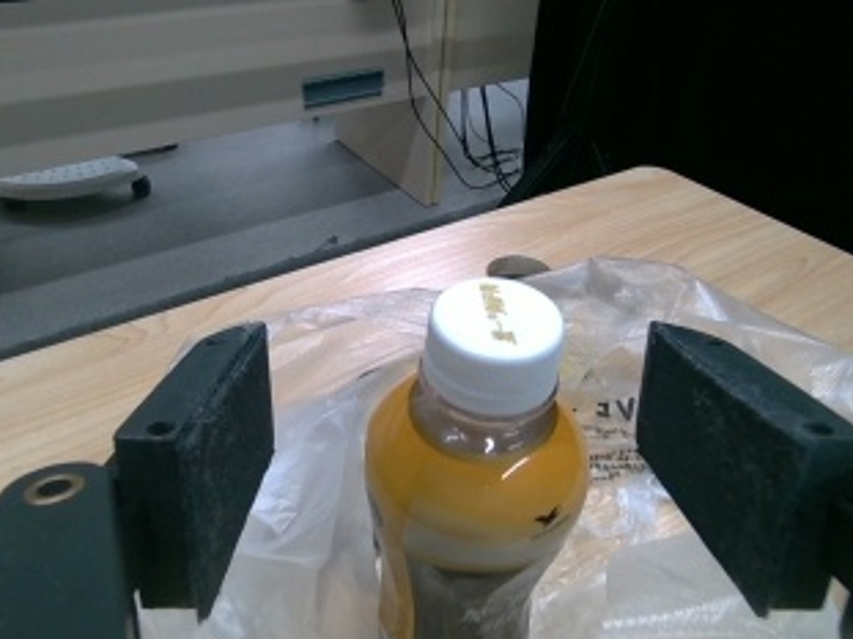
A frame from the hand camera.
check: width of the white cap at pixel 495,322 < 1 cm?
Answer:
no
